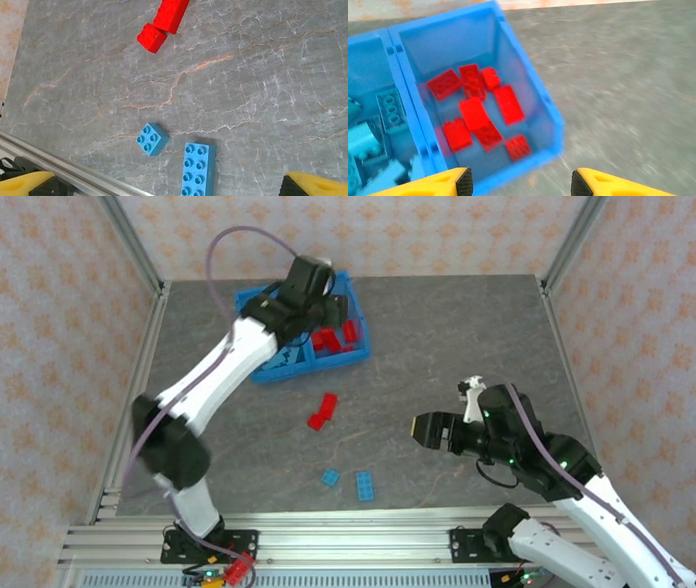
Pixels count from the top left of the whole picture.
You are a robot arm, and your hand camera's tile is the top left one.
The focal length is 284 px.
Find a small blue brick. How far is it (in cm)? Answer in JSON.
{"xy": [151, 138], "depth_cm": 37.0}
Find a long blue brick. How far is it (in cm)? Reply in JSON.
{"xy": [198, 172], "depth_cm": 32.2}
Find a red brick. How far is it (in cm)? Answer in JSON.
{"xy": [172, 9], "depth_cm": 39.1}
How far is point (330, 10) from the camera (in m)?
0.29
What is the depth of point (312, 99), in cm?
28.3
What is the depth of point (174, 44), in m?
0.40
